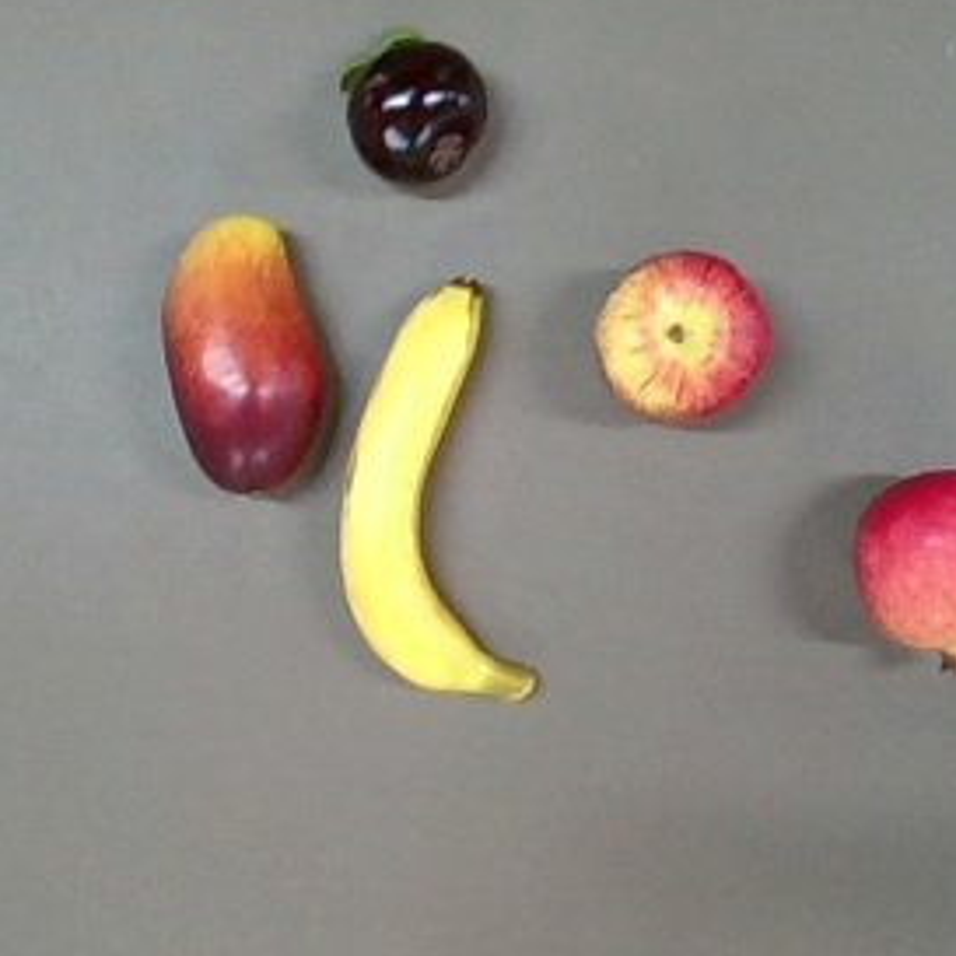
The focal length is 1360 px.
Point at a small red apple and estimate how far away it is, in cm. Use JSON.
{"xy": [684, 334], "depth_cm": 55.7}
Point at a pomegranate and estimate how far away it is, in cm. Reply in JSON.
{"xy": [947, 562], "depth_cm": 55.4}
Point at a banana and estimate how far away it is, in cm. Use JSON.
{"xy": [404, 614], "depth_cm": 61.2}
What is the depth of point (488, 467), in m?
0.64
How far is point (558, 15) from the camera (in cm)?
60.6
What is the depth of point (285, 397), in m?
0.59
